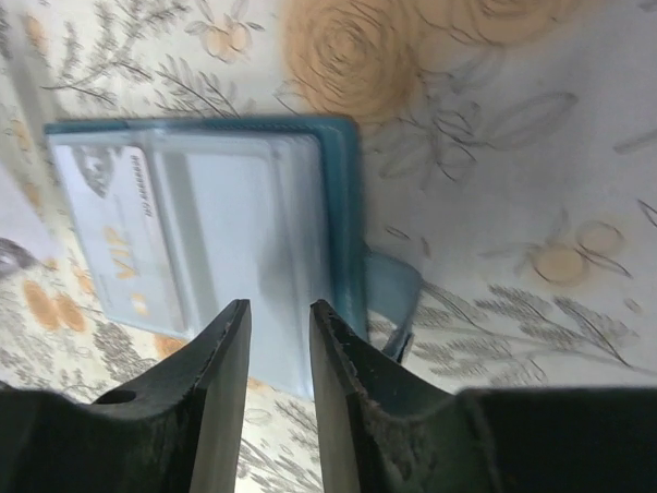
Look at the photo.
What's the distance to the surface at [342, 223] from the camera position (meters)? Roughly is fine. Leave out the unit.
0.14
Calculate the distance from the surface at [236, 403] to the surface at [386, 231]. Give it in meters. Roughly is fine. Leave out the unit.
0.07
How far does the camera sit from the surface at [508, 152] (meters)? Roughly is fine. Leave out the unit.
0.12
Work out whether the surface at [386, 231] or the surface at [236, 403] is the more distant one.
surface at [386, 231]
